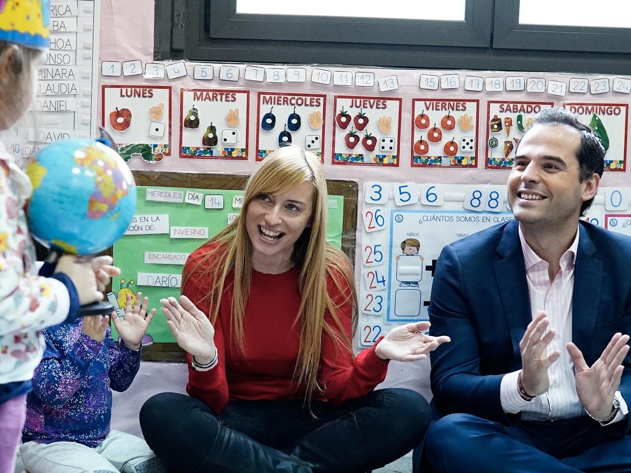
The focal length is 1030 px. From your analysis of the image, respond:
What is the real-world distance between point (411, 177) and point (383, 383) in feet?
2.20

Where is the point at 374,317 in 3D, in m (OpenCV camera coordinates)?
(0.19, 0.27, 3.36)

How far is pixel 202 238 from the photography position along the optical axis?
10.7ft

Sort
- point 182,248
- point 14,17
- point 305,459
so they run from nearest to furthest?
point 14,17
point 305,459
point 182,248

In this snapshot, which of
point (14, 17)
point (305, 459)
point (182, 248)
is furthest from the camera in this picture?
point (182, 248)

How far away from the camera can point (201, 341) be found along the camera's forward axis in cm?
262

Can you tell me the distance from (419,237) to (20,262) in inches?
82.6

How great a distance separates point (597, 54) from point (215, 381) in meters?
1.71

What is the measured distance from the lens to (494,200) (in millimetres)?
3365

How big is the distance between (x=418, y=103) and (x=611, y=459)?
4.16 ft

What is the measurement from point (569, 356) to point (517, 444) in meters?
0.35

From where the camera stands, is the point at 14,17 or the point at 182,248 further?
the point at 182,248

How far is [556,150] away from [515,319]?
18.7 inches

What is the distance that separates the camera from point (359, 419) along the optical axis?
2.73 metres

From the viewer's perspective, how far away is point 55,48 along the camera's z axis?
318cm

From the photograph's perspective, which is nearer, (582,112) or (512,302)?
(512,302)

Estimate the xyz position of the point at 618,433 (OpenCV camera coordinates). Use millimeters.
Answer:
(815, 535, 2776)

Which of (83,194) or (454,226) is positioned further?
(454,226)

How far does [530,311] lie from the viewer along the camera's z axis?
2901mm

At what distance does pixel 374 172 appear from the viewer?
3.32 metres

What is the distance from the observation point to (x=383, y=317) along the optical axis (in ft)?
11.0

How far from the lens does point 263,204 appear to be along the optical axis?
9.06ft

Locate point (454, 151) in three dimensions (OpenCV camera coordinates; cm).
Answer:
(44, -27, 334)
